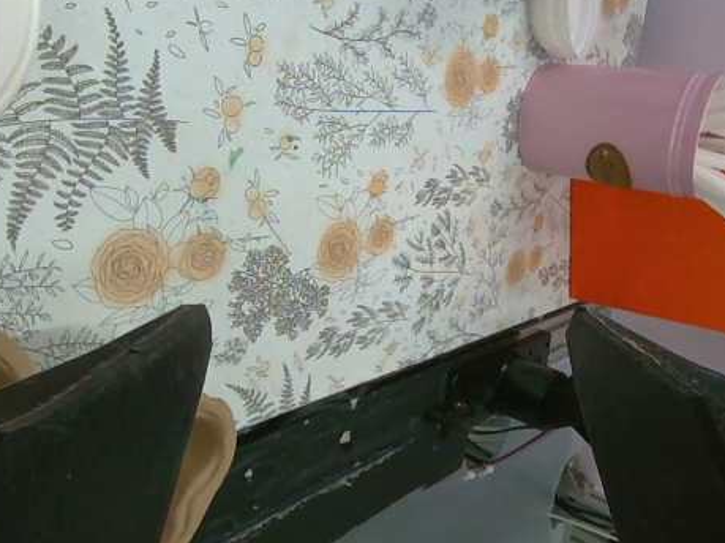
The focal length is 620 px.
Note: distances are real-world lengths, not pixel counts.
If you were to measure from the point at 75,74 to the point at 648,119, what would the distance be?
40.9 centimetres

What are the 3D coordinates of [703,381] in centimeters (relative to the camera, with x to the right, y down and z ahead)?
(5.3, 1.7, 9.3)

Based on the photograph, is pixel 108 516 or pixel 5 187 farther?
pixel 5 187

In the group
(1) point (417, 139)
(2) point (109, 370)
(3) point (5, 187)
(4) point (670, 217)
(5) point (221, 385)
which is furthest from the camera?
(4) point (670, 217)

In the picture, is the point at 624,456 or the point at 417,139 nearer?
the point at 624,456

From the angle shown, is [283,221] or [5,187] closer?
[5,187]

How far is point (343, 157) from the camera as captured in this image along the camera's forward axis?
0.401 metres

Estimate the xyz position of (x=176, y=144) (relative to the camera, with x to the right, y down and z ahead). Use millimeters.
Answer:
(-93, -64, 312)

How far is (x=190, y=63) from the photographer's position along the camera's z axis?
12.09 inches

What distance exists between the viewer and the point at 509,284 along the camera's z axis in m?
0.614

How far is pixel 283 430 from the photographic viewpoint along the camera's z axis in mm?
429

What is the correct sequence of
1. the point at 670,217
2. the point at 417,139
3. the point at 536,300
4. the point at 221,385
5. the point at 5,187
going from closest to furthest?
the point at 5,187 → the point at 221,385 → the point at 417,139 → the point at 670,217 → the point at 536,300

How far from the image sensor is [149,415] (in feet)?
0.381

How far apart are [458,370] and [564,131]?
0.235 m

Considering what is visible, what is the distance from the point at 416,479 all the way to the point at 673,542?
49.8 cm

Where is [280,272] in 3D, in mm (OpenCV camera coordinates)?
(-50, 0, 385)

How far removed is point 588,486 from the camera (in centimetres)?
89.8

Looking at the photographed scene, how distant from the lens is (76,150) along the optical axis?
0.913 feet

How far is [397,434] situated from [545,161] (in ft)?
0.914

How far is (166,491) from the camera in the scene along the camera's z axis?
0.126m

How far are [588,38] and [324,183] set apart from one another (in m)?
0.314

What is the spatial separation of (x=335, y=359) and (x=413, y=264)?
0.323ft

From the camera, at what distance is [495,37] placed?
493mm
